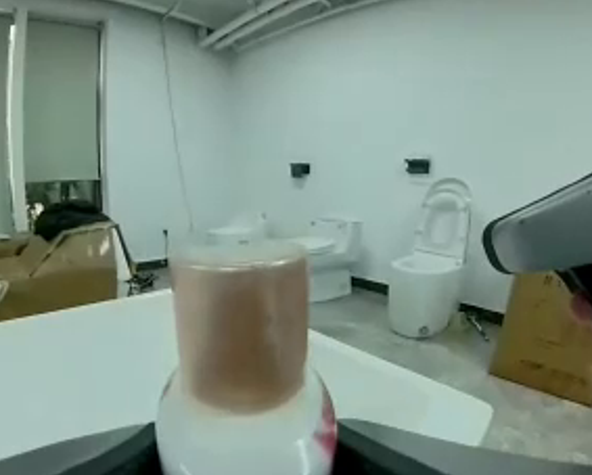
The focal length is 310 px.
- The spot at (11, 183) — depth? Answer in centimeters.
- About 195.3 centimeters from the camera.
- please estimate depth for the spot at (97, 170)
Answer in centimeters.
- Somewhere near 260.3 centimeters.
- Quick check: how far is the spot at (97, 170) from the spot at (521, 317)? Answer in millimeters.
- I get 3331 millimeters.
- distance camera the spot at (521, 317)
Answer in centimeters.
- Maybe 132.8 centimeters.
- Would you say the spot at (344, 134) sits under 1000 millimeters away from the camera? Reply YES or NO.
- NO
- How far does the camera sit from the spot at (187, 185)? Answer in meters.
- Looks like 3.228 meters.
